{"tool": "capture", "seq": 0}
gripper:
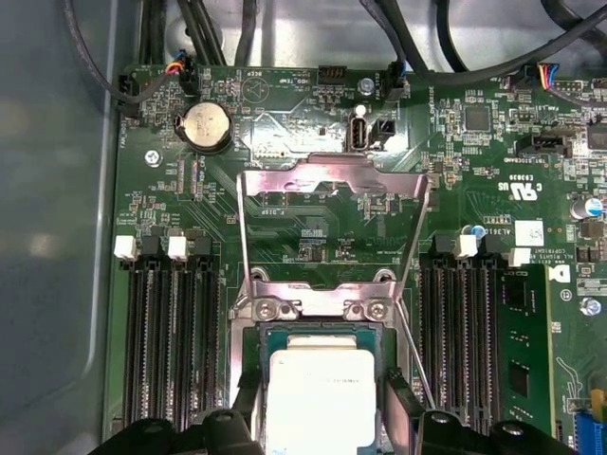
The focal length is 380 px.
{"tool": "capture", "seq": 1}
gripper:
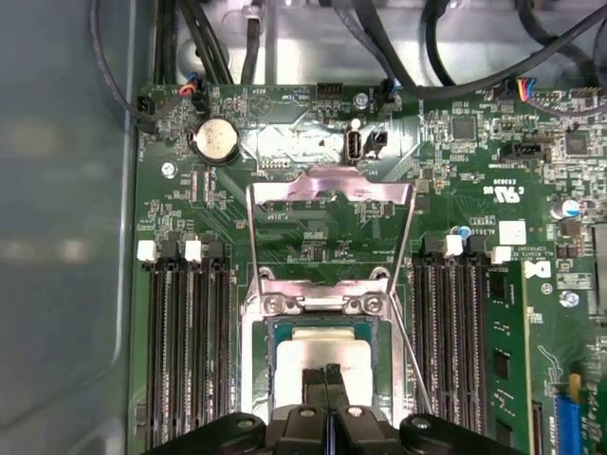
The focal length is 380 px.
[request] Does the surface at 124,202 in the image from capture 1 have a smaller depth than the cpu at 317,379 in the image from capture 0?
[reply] nope
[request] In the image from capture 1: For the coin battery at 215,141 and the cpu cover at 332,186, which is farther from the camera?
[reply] the coin battery
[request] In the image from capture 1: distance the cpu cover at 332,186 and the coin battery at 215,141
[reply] approximately 7.7cm
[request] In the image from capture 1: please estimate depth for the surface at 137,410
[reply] approximately 17.1cm
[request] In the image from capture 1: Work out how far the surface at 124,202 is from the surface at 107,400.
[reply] approximately 8.8cm
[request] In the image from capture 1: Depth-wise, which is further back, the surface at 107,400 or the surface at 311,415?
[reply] the surface at 107,400
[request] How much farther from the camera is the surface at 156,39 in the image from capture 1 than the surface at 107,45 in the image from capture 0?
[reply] 4.6cm
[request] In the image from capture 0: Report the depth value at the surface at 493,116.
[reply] approximately 17.4cm
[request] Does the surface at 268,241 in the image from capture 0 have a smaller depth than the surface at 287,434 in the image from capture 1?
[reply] nope
